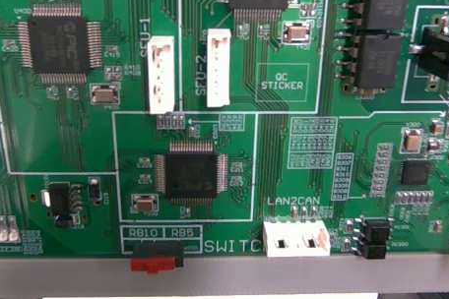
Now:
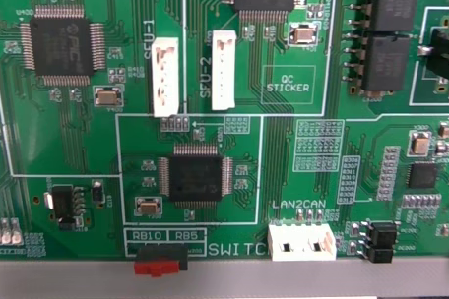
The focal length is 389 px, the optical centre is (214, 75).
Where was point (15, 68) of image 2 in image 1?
[13, 66]
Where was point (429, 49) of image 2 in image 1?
[420, 47]
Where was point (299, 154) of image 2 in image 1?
[294, 152]
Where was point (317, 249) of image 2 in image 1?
[311, 245]
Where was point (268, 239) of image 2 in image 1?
[263, 236]
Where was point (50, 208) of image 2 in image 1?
[47, 205]
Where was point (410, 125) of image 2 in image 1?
[402, 122]
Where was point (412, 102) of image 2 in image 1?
[404, 100]
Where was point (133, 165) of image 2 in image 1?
[129, 163]
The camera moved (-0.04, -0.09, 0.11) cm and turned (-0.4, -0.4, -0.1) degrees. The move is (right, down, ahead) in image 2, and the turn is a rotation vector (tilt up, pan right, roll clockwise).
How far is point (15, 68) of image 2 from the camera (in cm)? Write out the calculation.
Same point in image 1: (13, 66)
Lens distortion: small
Without the rotation = (13, 66) rotated by (0.4, 0.4, 0.1) degrees = (16, 63)
Parallax in y = 63 - 68 = -5 px, too small to triangulate
Estimated depth ≈ 6.7 cm
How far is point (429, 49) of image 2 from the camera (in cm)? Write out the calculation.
Same point in image 1: (420, 47)
Lens distortion: small
Without the rotation = (420, 47) rotated by (0.4, 0.4, 0.1) degrees = (424, 45)
Parallax in x = 424 - 429 = -5 px, too small to triangulate
Estimated depth ≈ 6.7 cm
